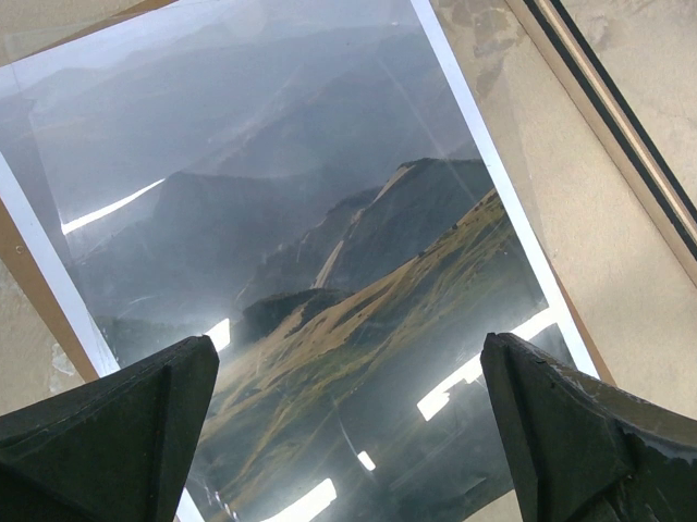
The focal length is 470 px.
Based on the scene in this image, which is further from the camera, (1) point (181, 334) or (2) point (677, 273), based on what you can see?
(2) point (677, 273)

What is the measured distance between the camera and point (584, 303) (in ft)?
1.105

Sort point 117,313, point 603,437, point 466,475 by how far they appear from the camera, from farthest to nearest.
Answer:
point 466,475, point 117,313, point 603,437

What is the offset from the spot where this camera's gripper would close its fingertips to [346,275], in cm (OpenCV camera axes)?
(-0.2, -1.7, 16.5)

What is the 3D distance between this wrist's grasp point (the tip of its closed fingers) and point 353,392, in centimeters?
17.8

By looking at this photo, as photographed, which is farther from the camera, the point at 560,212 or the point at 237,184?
the point at 560,212

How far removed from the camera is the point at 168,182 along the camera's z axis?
0.299 m

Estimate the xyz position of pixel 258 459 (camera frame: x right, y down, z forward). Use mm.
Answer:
(-58, 130, 307)

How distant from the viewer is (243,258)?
1.002ft

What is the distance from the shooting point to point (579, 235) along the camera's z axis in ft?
1.105

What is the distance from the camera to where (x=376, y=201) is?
316 millimetres

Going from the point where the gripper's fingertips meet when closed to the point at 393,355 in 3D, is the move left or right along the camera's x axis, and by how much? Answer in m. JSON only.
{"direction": "right", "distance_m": 0.030}

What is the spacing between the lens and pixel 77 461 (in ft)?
0.268

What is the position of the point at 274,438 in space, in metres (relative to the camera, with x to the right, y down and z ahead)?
(-0.048, 0.117, 0.308)

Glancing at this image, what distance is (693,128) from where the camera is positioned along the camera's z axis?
1.143ft

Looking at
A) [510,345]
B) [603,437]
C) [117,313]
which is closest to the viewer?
[603,437]

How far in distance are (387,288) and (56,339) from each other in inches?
8.20

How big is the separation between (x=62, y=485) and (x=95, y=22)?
0.998 ft

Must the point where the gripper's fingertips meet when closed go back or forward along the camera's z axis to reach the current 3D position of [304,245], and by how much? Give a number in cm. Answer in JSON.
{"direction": "forward", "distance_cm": 16.2}

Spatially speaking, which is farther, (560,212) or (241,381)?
(560,212)

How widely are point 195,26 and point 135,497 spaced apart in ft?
0.938

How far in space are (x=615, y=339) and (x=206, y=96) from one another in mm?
337

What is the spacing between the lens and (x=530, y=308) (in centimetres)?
33.0

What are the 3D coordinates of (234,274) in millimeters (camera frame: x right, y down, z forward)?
(-72, 9, 305)

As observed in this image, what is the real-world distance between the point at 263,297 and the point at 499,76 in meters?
0.226

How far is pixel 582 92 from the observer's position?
0.335 metres

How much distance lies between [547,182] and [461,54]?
110 mm
